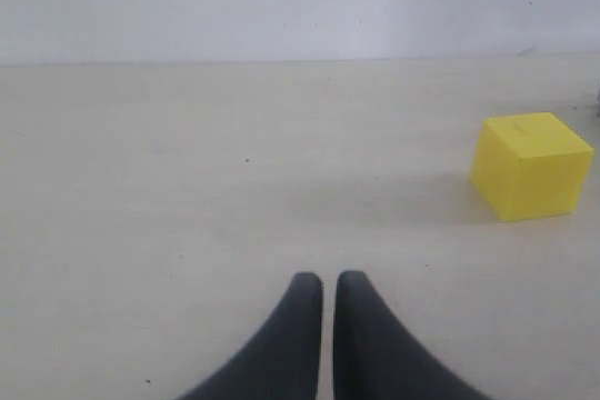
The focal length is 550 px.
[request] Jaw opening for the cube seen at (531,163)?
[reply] The cube seen at (531,163): about 90 mm.
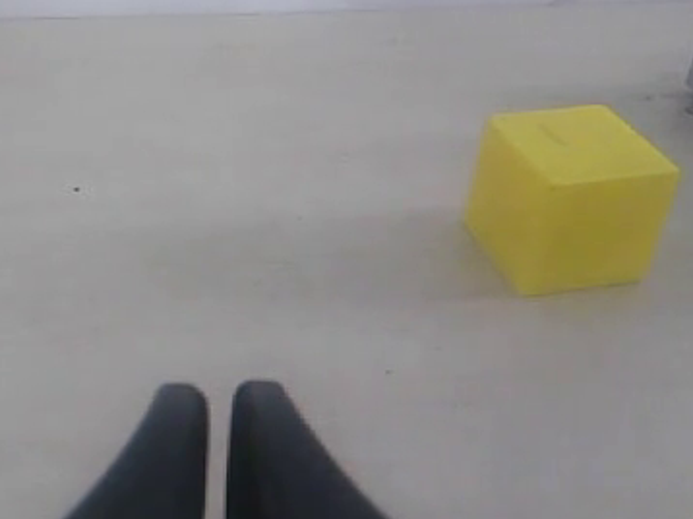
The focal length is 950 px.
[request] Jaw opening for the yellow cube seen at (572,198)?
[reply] The yellow cube seen at (572,198): about 92 mm.
